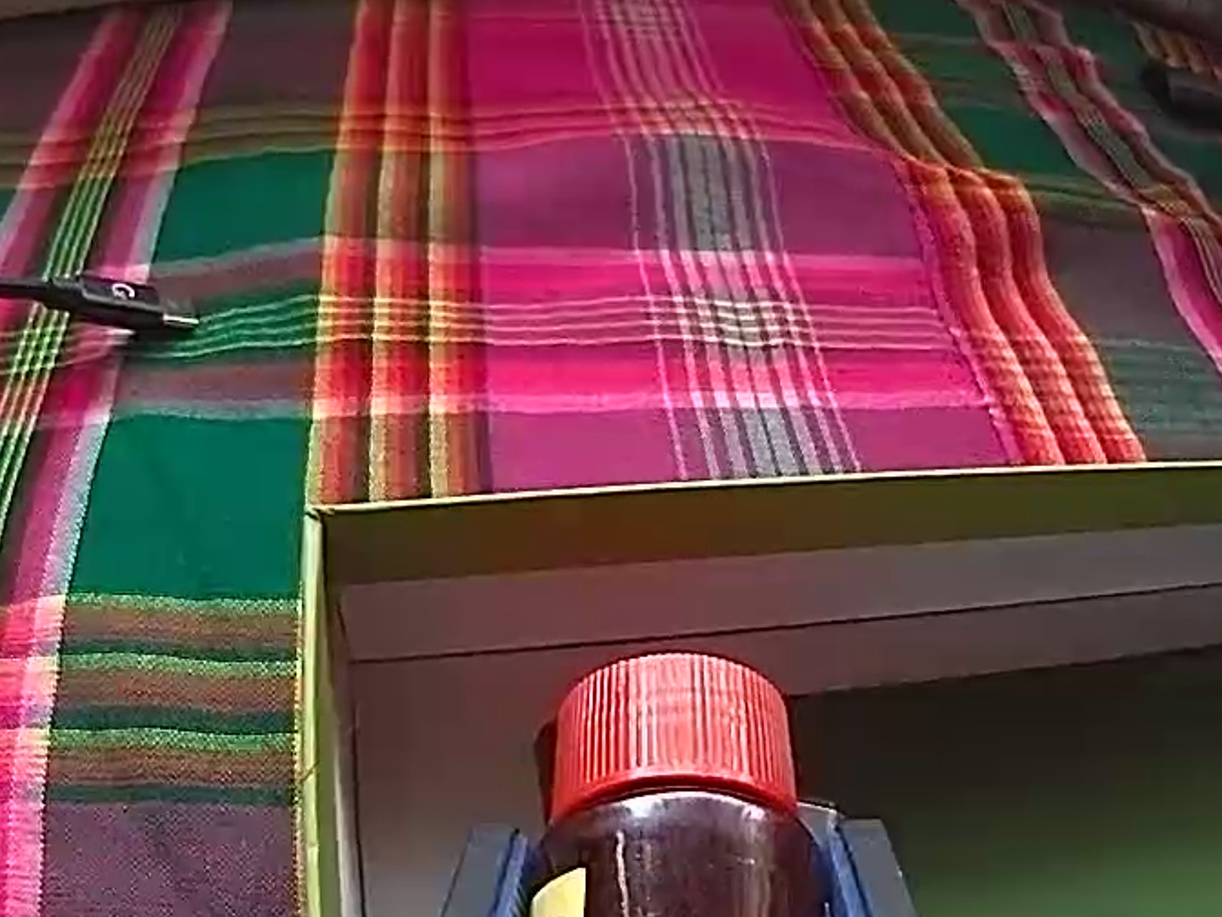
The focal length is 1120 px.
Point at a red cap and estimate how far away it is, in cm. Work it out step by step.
Pixel: (644, 723)
Edges: (555, 739), (788, 729)
Apparent span = sqrt((788 - 555)**2 + (739 - 729)**2) = 233 px
Real span ~ 2.5 cm
Depth = focal length * real span / apparent span = 1120 * 2.5 / 233 = 12.0 cm
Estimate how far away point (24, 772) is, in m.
0.137
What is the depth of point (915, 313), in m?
0.226
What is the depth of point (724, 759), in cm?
11.3
